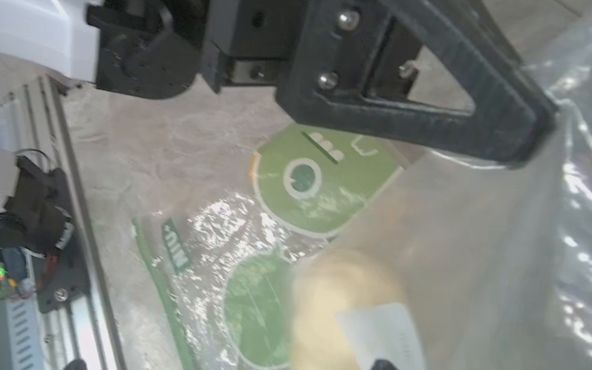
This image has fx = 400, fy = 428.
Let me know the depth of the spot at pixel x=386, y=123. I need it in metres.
0.139

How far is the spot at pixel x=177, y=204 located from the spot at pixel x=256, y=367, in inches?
8.6

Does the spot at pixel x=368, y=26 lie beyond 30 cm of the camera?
no

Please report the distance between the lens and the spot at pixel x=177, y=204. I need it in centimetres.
53.8

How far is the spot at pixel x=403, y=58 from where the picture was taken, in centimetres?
14.4

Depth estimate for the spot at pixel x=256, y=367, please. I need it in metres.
0.451

